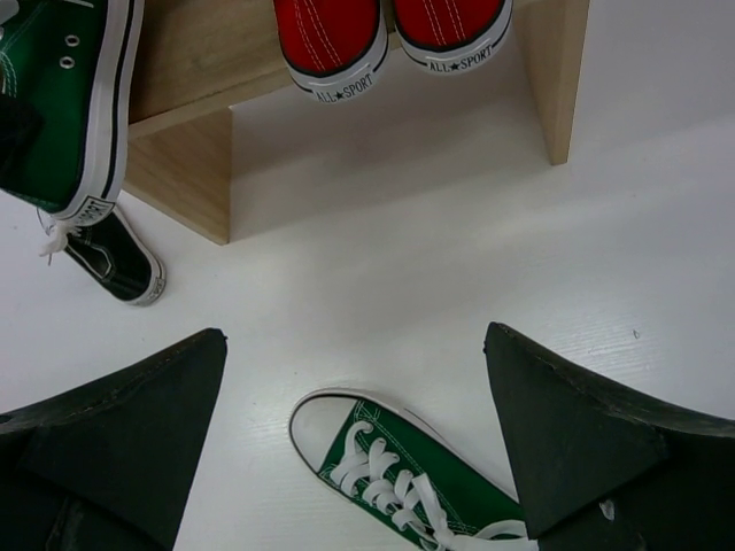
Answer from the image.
Which appears later when sweeping across the photo from left to right, the green shoe at (67, 51) or the shelved shoe at (450, 37)? Return JSON. Answer: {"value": "the shelved shoe"}
Which word, right or left, makes 'the shelved shoe at (450, 37) is not to the ___ of the gripper' false from the camera's view? Return JSON. Answer: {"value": "right"}
If the robot's rightward approach in the camera view was meant to end in line with the green shoe at (67, 51), which error did it make, overshot or stopped short? Return JSON. Answer: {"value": "overshot"}
